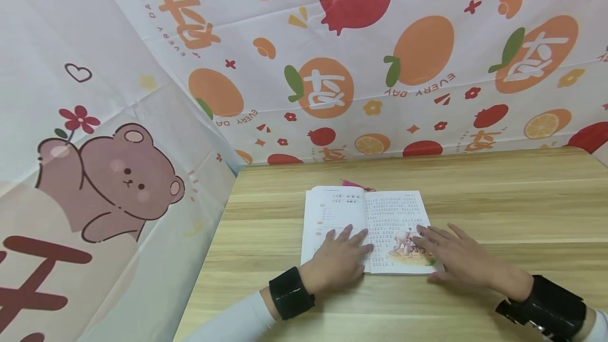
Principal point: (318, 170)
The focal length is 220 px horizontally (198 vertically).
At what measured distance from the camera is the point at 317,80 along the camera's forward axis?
18.43 inches

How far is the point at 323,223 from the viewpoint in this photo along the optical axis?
526mm

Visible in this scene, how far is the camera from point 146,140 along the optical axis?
40.3cm

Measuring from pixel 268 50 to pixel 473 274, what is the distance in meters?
0.539

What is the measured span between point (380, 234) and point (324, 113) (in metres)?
0.337

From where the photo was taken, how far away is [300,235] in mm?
530

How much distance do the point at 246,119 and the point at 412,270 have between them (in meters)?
0.527

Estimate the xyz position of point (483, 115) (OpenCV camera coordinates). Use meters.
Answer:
(0.405, -0.149, 0.550)

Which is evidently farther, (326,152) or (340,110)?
(326,152)

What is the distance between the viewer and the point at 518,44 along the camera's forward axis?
1.346 feet

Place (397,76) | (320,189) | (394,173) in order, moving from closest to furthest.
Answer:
(397,76), (320,189), (394,173)

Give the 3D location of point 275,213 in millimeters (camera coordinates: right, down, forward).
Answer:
(-112, 126, 589)

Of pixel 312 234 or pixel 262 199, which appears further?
pixel 262 199

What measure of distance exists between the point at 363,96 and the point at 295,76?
0.512ft

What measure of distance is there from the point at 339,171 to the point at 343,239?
10.80 inches

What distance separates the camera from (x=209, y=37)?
0.400 metres

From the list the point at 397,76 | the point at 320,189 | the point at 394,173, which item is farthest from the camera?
the point at 394,173

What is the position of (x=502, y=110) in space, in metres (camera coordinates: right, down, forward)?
(0.445, -0.161, 0.541)

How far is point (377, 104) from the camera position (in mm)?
517

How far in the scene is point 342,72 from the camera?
458 mm

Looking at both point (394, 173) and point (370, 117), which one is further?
point (394, 173)

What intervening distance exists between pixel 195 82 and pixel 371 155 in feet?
1.646

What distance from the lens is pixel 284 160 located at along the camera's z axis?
2.320 feet
